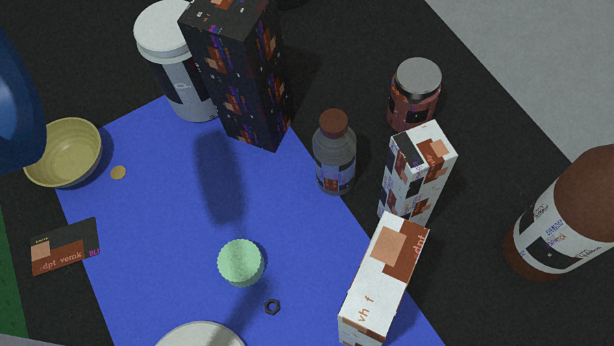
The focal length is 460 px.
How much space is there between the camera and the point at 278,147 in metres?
0.631

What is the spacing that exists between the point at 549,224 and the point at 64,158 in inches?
24.06

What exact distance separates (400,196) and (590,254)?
0.601ft

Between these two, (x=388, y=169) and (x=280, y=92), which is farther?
(x=280, y=92)

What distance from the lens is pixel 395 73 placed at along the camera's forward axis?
55.8cm

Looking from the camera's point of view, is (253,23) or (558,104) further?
(558,104)

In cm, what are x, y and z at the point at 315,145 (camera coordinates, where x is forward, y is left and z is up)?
(50.9, -1.0, 3.1)

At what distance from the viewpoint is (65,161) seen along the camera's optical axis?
641 mm

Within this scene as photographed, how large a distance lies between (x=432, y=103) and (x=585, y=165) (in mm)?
218

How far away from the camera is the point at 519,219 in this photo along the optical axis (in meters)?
0.510

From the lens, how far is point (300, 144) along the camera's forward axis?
631mm

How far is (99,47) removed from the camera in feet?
2.430

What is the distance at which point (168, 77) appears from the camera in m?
0.563

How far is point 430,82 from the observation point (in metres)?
0.547

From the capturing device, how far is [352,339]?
1.431ft

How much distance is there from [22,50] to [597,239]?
0.839 m

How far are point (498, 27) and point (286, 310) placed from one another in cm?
172.0

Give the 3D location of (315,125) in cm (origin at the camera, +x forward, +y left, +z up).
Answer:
(64.6, -1.2, 6.6)

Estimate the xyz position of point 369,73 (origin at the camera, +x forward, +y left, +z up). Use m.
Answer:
(0.679, -0.093, 0.147)

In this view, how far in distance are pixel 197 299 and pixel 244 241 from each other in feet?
0.295

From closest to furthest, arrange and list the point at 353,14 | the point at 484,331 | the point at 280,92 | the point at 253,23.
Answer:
the point at 253,23, the point at 484,331, the point at 280,92, the point at 353,14

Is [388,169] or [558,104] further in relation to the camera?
[558,104]

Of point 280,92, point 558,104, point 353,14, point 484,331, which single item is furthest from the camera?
point 558,104
